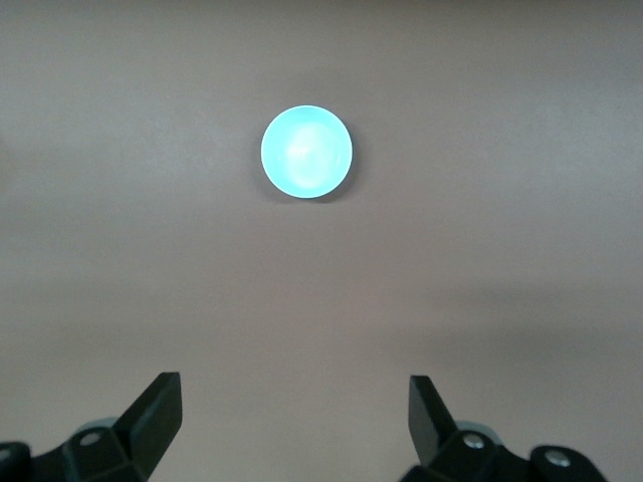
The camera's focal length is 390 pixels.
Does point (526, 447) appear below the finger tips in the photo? Yes.
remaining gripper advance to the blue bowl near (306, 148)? That'd be 0.401 metres.
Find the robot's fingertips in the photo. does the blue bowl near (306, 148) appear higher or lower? In the photo, the blue bowl near (306, 148) appears higher than the robot's fingertips.
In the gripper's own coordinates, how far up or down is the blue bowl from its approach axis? A correction of 0.147 metres up.
